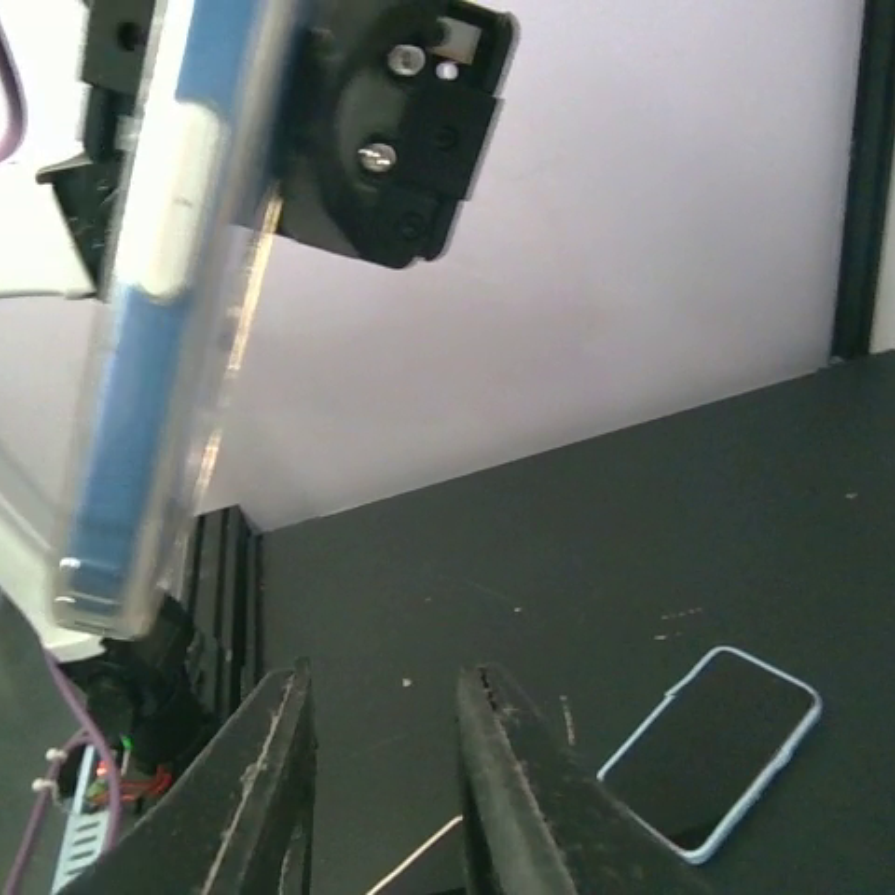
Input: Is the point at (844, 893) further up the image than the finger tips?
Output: No
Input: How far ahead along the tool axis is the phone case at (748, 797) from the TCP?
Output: 9.2 inches
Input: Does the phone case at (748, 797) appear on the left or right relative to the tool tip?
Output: Right
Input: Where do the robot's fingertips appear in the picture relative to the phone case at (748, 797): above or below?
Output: Above
